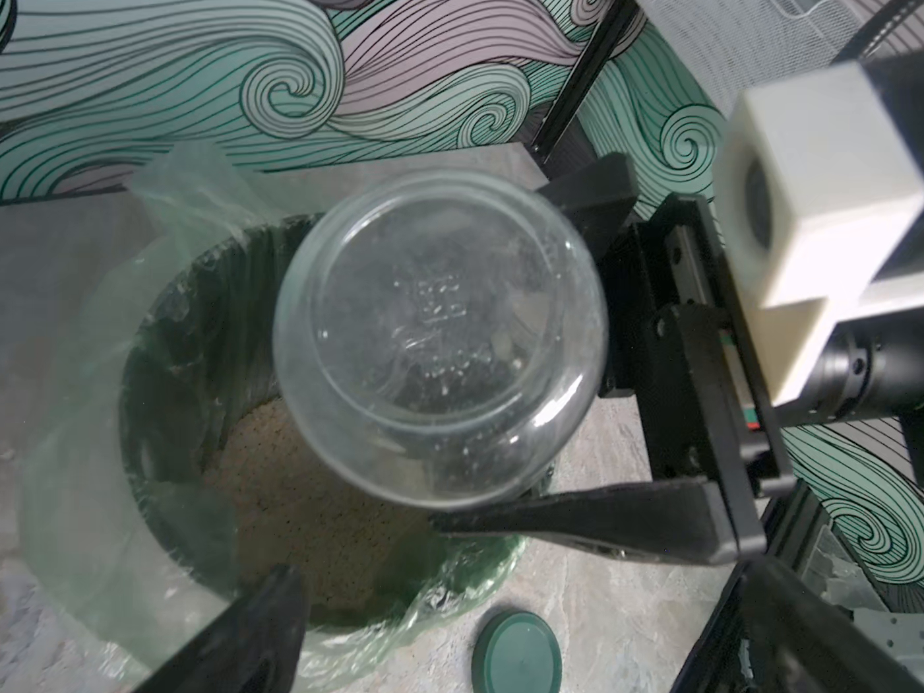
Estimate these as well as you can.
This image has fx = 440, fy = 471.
Input: My hand camera: how far up or down to the jar from my aim?
[A] 3.8 centimeters up
[B] 3.8 centimeters down
Output: A
Input: Looking at this frame, how far are the fingertips from the bin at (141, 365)?
[A] 17.8 centimeters
[B] 12.4 centimeters
Output: A
Input: If you want to line up with the jar, is it a left or a right move?
[A] left
[B] right
Output: A
Input: How much reach is still needed along the approach axis to get level with the jar?
[A] 11.6 centimeters
[B] 3.0 centimeters
[C] 5.9 centimeters
Output: B
